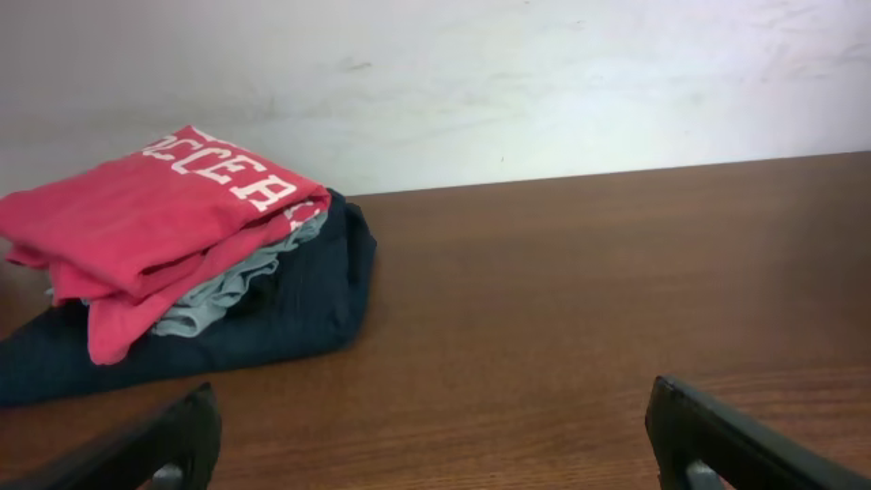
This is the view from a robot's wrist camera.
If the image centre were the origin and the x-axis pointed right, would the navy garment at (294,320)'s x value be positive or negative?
negative
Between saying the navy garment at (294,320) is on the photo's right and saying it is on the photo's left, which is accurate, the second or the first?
the second
